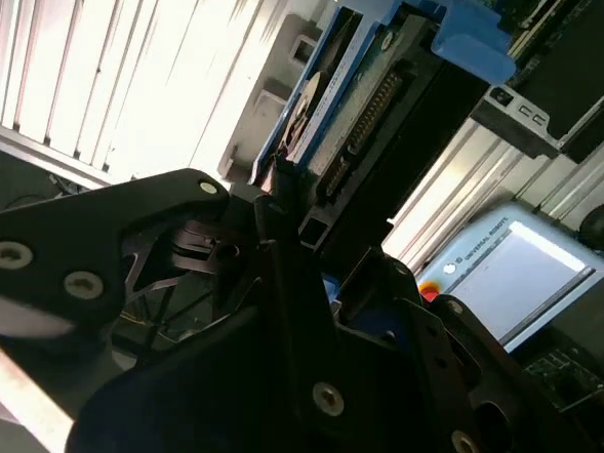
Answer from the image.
Determine whether point <52, 113> is positioned at a distance of less than 0.3 meters from the camera.
A: Yes B: No
B
What is the Euclidean distance between point <278, 168> and point <453, 159>?
A: 0.851 meters B: 0.241 meters C: 1.598 meters D: 0.453 meters
D
Work out how far point <554, 29> is from the camera's viewpoint.
A: 0.234 meters B: 0.123 meters C: 0.442 meters D: 0.065 meters
C
Is point <50, 50> farther from the camera than point <453, 343>, or is it the other way around?
A: point <50, 50> B: point <453, 343>
A
What's the depth of point <312, 393> in this frame?
A: 0.064 meters B: 0.035 meters C: 0.011 meters D: 0.020 meters
A
Based on this photo, what's the distance between point <554, 29> and point <453, 343>?
A: 1.035 meters B: 0.472 meters C: 0.216 meters
B
